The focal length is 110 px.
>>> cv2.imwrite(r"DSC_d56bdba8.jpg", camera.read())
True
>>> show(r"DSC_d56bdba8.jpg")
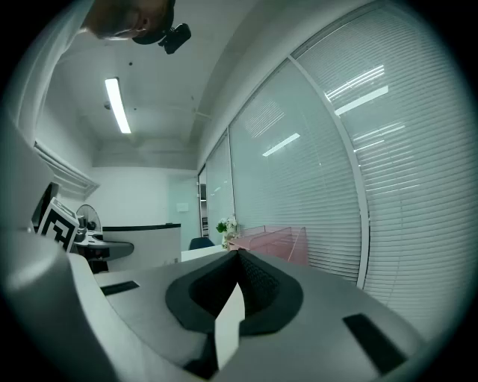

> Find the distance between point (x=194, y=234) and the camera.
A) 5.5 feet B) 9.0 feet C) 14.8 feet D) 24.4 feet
B)
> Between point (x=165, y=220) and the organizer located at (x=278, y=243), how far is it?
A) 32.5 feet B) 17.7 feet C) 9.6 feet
C)
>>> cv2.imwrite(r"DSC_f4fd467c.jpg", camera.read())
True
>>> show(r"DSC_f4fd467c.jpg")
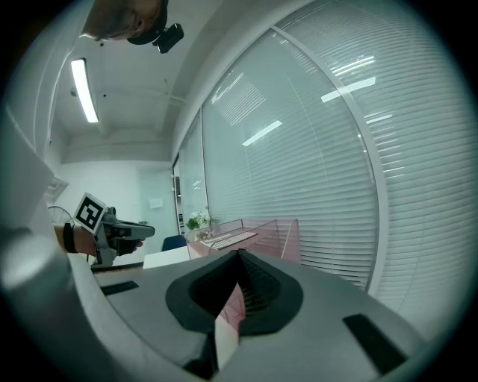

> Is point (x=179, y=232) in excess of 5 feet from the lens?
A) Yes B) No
A)
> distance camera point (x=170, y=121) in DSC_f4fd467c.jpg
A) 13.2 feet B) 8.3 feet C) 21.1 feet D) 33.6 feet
B)
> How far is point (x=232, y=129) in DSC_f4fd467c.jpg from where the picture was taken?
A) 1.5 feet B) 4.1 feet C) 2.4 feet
C)
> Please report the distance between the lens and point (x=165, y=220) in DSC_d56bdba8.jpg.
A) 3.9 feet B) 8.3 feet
B)
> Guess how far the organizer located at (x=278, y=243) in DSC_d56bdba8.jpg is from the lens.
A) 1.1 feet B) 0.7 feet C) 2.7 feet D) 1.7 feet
D)
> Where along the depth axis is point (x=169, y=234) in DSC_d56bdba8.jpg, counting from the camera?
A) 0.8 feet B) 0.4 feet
A)
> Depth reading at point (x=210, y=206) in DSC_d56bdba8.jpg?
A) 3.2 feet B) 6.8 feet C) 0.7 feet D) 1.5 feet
B)
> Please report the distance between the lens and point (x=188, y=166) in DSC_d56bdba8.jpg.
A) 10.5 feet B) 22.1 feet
A)
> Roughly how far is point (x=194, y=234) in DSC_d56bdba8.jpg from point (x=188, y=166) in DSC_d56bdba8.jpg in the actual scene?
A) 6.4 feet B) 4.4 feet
A)
